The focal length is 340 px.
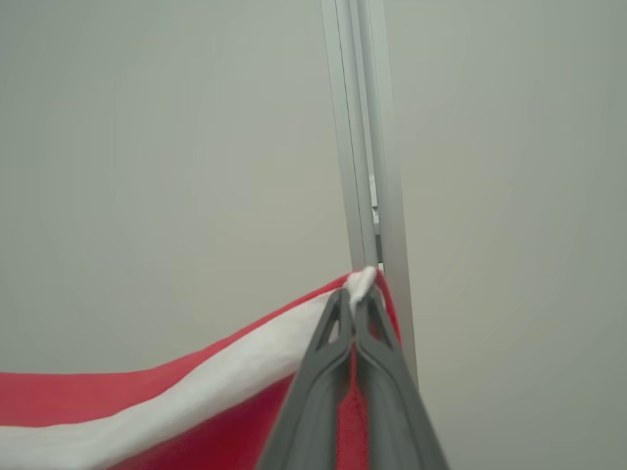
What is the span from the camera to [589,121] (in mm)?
368

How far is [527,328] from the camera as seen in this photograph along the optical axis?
400 mm

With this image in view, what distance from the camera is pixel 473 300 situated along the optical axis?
1.384 ft

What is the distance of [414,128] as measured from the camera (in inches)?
16.74

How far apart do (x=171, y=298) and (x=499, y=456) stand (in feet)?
1.725

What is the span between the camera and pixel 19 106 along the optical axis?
56.2 cm

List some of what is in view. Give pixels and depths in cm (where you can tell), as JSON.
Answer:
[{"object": "garment", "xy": [112, 421]}, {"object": "aluminium post", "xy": [358, 131], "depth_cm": 44.2}]

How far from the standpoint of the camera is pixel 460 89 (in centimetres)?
40.6

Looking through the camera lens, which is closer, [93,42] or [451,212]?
[451,212]

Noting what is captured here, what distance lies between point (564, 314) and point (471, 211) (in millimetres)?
173

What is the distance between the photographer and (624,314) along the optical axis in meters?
0.363

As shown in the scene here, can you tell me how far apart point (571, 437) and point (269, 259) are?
468 mm

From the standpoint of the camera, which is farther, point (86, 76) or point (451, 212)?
point (86, 76)

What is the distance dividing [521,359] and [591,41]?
1.246ft

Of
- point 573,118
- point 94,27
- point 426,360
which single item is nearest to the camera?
point 573,118

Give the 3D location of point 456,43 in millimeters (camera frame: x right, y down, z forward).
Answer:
(167, -224, 403)

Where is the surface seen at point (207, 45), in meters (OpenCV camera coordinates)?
(-0.134, -0.242, 0.475)

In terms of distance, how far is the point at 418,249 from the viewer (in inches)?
17.36
